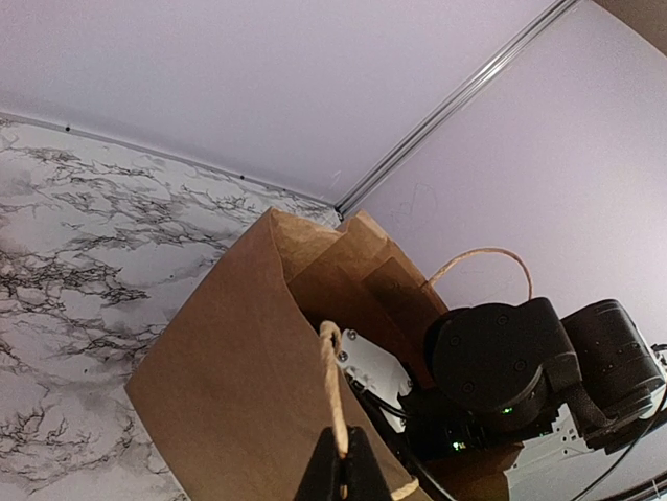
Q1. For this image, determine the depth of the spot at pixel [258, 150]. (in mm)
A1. 768 millimetres

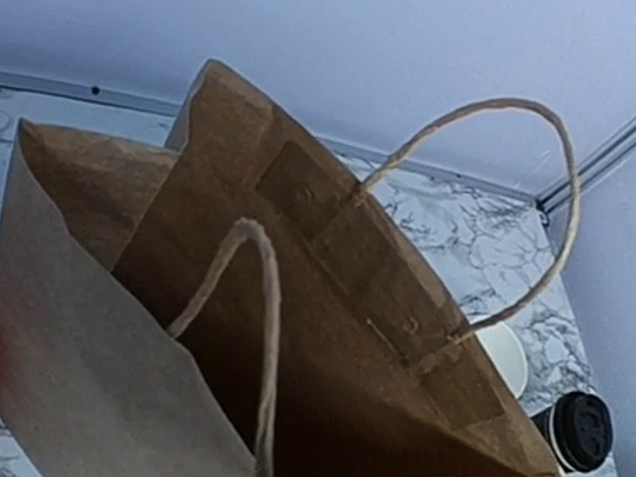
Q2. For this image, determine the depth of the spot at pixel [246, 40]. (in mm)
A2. 591 millimetres

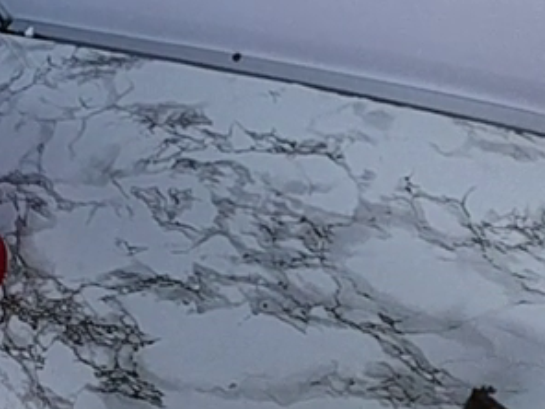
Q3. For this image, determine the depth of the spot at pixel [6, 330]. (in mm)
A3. 543 millimetres

